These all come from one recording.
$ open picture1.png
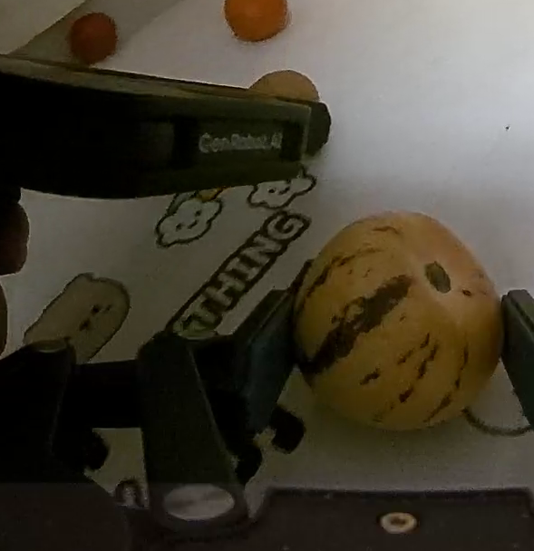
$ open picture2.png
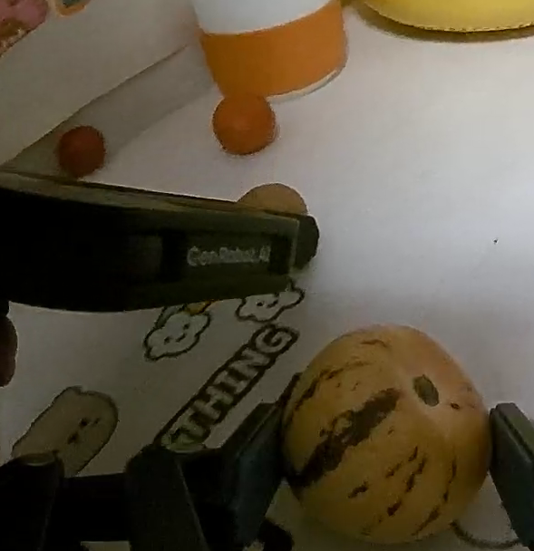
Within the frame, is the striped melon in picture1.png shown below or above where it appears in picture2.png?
above

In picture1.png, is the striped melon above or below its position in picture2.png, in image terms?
above

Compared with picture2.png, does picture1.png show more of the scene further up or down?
down

